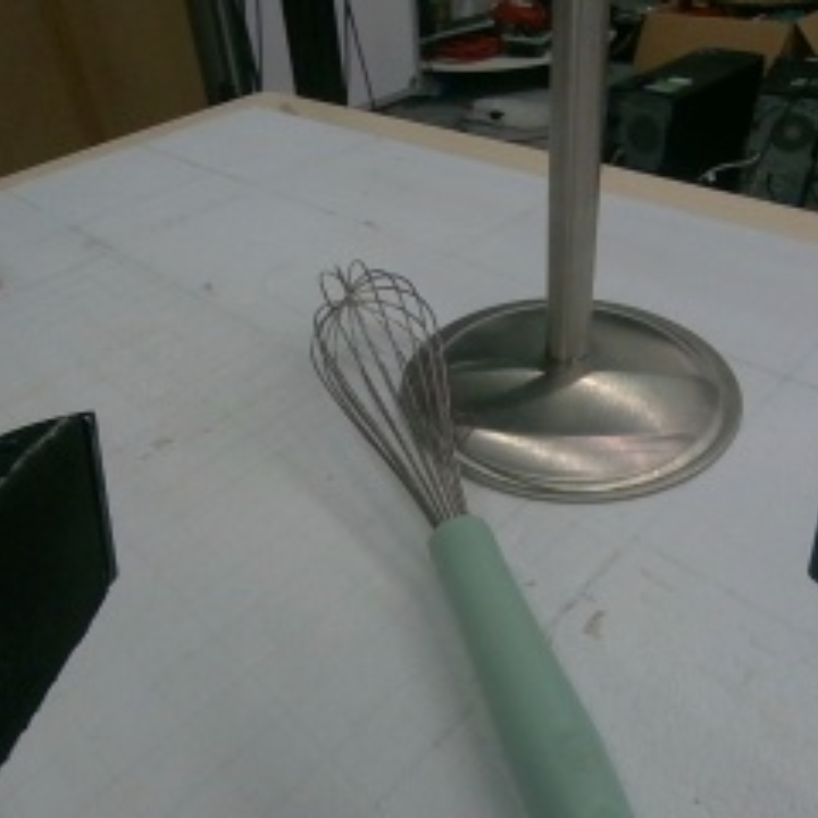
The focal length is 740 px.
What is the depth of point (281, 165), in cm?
60.0
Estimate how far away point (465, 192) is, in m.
0.521
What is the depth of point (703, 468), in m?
0.284
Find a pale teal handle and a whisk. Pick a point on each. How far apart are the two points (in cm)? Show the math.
Pale teal handle: pixel (560, 761), depth ≈ 18.2 cm
Whisk: pixel (380, 362), depth ≈ 36.4 cm
Difference in the image plane ≈ 11.8 cm
Depth difference = 36.4 − 18.2 = 18.2 cm
Distance = √(difference in the image plane² + depth difference²) = √(11.8² + 18.2²) = 21.7 cm
